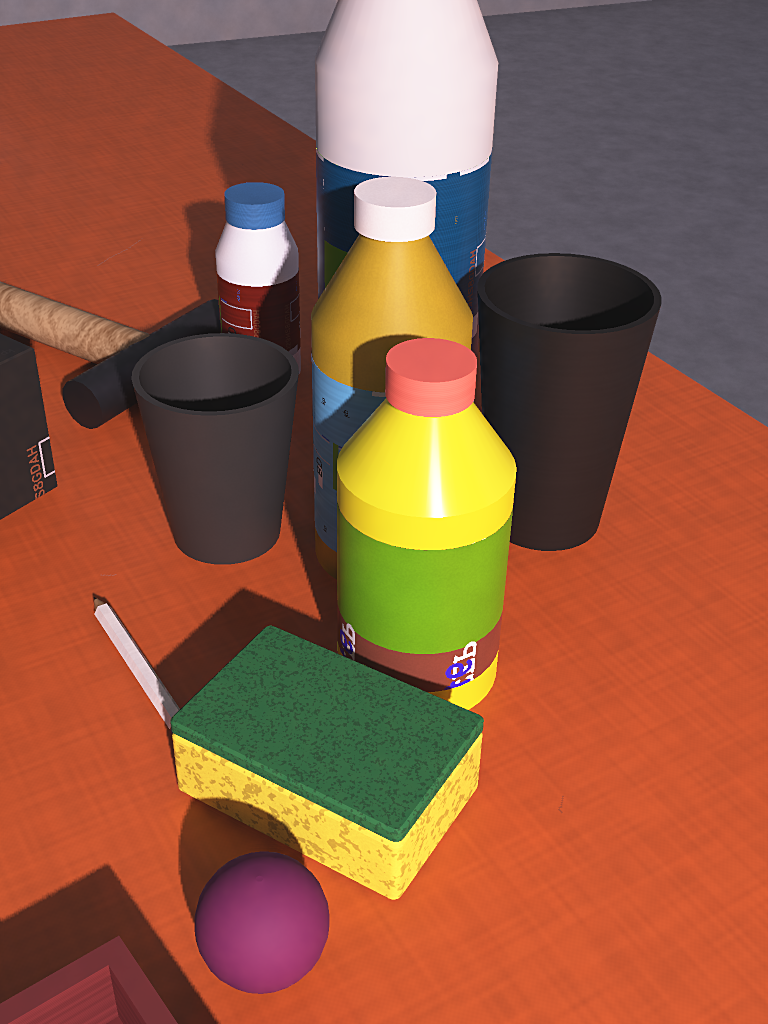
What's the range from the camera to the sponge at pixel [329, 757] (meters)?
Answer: 0.391 meters
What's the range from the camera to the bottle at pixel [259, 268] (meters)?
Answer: 0.608 meters
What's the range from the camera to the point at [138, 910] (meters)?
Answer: 0.384 meters
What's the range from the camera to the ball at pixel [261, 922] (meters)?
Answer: 0.339 meters
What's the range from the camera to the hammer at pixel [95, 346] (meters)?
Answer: 0.647 meters
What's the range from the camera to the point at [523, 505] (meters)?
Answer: 0.525 meters
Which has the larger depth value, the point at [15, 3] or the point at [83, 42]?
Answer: the point at [15, 3]
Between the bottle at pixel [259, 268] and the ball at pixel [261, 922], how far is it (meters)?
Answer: 0.360 meters
